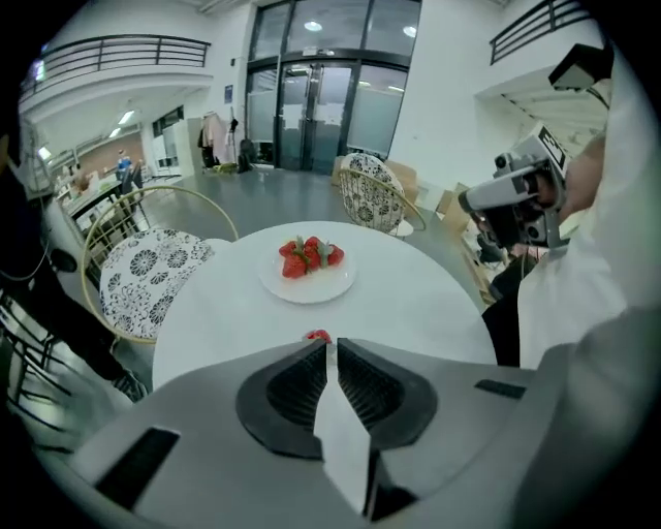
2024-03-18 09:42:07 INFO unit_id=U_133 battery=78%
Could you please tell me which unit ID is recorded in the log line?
U_133
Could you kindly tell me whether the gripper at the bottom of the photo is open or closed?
It is nearly closed, with only a narrow gap between its two dark jaws.
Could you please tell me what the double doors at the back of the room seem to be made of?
They seem to be made of glass panels set in dark frames.
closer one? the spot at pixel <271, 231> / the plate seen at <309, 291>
the plate seen at <309, 291>
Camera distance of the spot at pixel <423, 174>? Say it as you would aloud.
two hundred thirty-six centimetres
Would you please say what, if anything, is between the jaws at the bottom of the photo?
A flat, pale, blade-like piece is between the jaws.
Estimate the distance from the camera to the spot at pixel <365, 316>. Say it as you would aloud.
twenty centimetres
